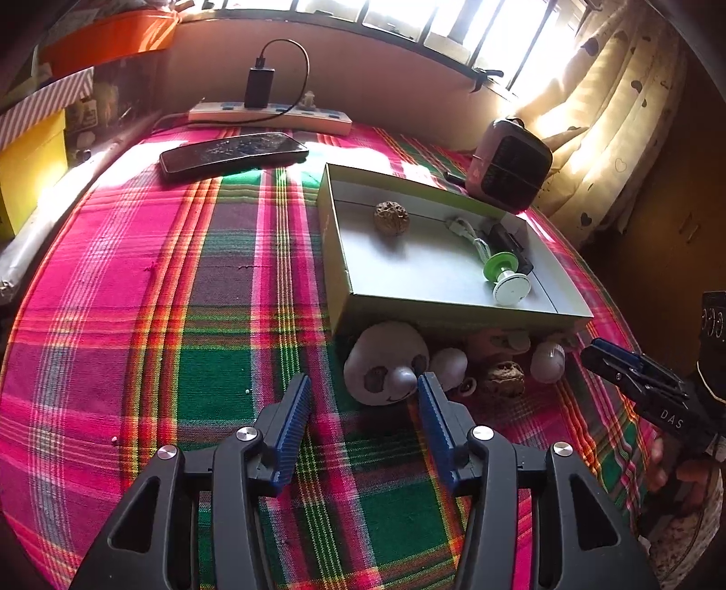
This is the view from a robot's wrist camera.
The surface at (486, 371) has a depth from the camera of 14.3 cm.
From the camera's viewpoint, the farther of the surface at (551, 282) and the surface at (204, 507) is the surface at (551, 282).
The distance separating the surface at (486, 371) and the surface at (318, 199) is roughly 18.5 cm.
Of the surface at (467, 500) and the surface at (170, 237), the shallower in depth is the surface at (467, 500).
Relative to the camera, the surface at (318, 199) sits at a depth of 22.3 cm.
The surface at (541, 234) lies at roughly 39.2 cm from the camera.
In the real scene, the surface at (204, 507) and the surface at (541, 234) are separated by 52.3 cm, point to point.
